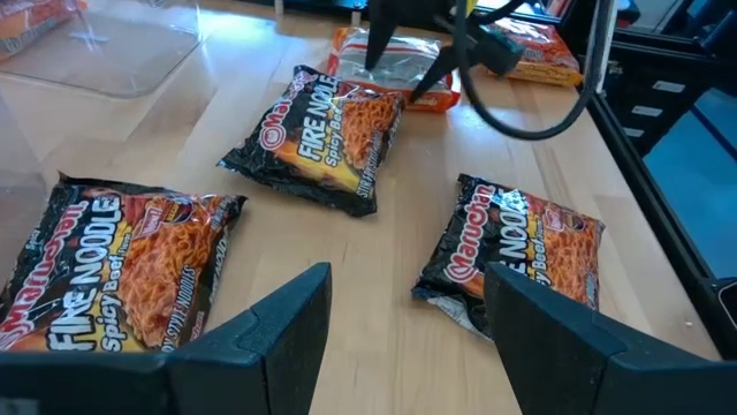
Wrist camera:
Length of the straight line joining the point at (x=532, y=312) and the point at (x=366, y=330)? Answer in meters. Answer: approximately 0.170 m
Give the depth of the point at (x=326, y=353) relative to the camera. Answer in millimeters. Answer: approximately 223 mm
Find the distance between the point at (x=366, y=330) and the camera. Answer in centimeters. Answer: approximately 23.6 cm
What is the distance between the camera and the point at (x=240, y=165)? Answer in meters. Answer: approximately 0.287 m
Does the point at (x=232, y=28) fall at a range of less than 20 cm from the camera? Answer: no
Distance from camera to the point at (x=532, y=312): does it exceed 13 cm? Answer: no
